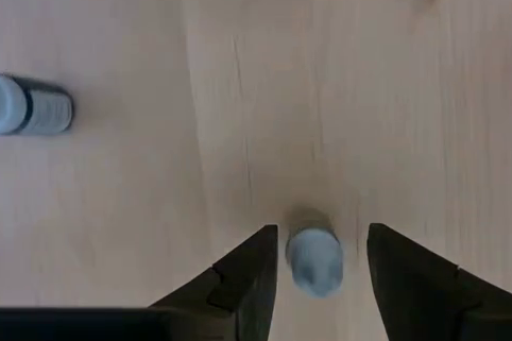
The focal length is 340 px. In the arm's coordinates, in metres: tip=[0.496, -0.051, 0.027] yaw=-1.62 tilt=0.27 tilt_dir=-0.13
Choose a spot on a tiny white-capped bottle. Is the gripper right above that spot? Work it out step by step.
Tiny white-capped bottle: at (5, 104)
Spot straight below the gripper: (327, 238)
Gap right in the picture ≈ -0.093 m
Gap up in the picture ≈ 0.042 m
Picture right, in the arm's axes = (cos(yaw), sin(yaw)) = (cos(-1.62), sin(-1.62)) = (-0.049, -0.999)
Picture up, in the arm's axes = (-sin(yaw), cos(yaw)) = (0.999, -0.049)
Move = gap right * picture right + gap up * picture up = -0.093 * (-0.049, -0.999) + 0.042 * (0.999, -0.049) = (0.047, 0.091) m
Goal = tip + move = (0.496, -0.051) + (0.047, 0.091) = (0.543, 0.040) m
Length of the move = sqrt(0.047^2 + 0.091^2) = 0.102 m
Lined up (within 0.02 m)? 0.102 >= 0.02, so no
